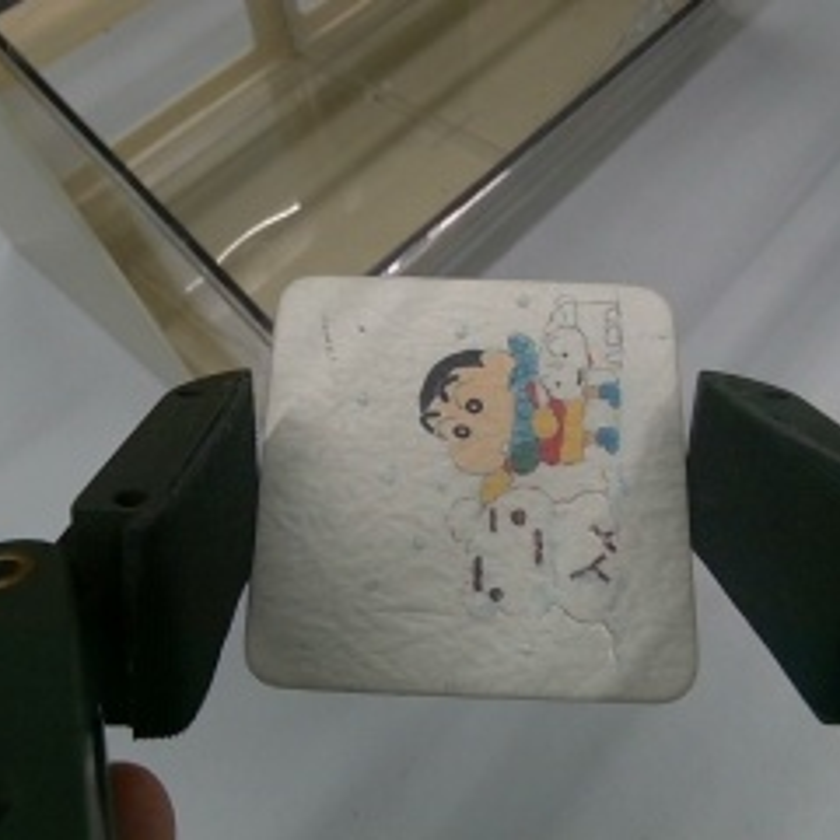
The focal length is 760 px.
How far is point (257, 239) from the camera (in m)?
0.253
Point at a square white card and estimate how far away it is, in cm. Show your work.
Pixel: (474, 554)
Endpoints: (262, 480), (685, 495)
Span in pixels = sqrt((685 - 262)^2 + (495 - 480)^2) = 423 px
Physical span ≈ 5.1 cm
Distance from the camera = focal length * physical span / span in pixels = 760 * 5.1 / 423 = 9.2 cm
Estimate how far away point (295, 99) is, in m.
0.287
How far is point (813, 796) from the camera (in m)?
0.165
